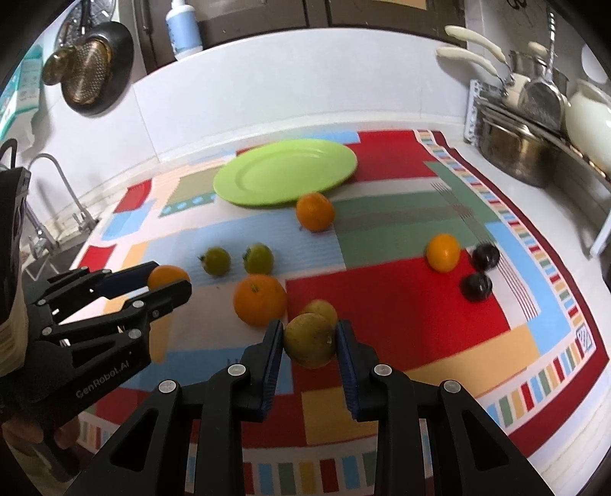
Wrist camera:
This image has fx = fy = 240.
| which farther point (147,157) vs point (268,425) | point (147,157) |
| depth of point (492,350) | 13 cm |
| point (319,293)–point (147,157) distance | 49 cm |
